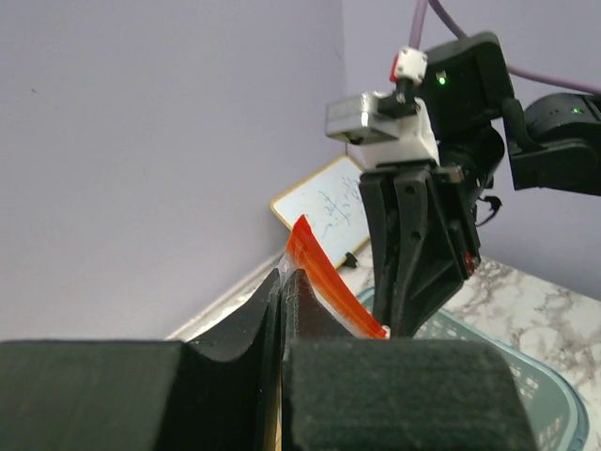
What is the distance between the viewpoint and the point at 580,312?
27.34 inches

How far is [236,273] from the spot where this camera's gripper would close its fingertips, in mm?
714

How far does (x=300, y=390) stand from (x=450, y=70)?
0.298m

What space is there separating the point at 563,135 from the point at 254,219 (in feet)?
2.088

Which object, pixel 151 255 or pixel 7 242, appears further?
pixel 151 255

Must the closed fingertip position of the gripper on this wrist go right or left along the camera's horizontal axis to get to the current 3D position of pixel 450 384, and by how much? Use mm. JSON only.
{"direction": "right", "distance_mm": 20}

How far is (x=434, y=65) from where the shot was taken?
274 millimetres

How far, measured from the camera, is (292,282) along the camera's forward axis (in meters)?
0.123

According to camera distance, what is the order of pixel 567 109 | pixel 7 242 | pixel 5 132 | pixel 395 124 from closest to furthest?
pixel 395 124 < pixel 567 109 < pixel 5 132 < pixel 7 242

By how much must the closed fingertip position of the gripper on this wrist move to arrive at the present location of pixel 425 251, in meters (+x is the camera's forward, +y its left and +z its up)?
(0.123, -0.098, 0.003)

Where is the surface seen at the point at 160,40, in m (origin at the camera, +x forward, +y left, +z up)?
(0.541, 0.213, 0.281)

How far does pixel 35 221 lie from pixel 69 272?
97 millimetres

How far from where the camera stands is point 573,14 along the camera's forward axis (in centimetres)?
54.4

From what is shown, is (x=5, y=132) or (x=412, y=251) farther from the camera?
(x=5, y=132)

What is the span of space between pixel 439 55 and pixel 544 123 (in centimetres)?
9.6

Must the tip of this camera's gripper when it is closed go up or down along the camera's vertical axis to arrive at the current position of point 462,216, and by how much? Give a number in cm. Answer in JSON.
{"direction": "up", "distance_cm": 2.9}

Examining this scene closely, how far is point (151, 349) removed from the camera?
0.108ft

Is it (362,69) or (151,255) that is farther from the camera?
(362,69)

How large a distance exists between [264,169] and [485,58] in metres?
0.573

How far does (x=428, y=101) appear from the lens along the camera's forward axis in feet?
0.946

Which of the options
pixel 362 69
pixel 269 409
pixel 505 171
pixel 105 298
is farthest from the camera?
pixel 362 69

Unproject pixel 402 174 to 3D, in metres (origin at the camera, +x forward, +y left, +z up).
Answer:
(0.258, -0.069, 0.039)

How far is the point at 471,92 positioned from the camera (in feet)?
0.910

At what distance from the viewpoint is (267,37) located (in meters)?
0.682

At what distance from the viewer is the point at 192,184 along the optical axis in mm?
670

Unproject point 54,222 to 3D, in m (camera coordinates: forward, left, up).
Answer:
(0.518, 0.354, 0.012)

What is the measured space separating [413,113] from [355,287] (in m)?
0.594
